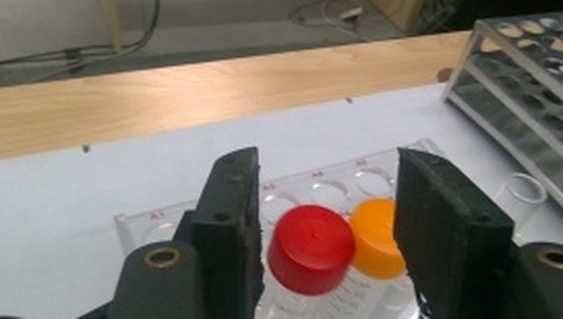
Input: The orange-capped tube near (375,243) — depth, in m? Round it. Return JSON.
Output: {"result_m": 0.12}
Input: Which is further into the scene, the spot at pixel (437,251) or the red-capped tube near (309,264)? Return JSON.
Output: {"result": "red-capped tube near (309,264)"}
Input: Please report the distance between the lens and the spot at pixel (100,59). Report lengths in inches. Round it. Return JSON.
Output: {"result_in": 60}
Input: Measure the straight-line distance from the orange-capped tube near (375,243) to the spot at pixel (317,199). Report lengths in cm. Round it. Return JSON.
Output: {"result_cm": 8}
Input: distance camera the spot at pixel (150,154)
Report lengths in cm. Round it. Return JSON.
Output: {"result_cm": 29}
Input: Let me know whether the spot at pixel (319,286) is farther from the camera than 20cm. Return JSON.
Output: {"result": false}
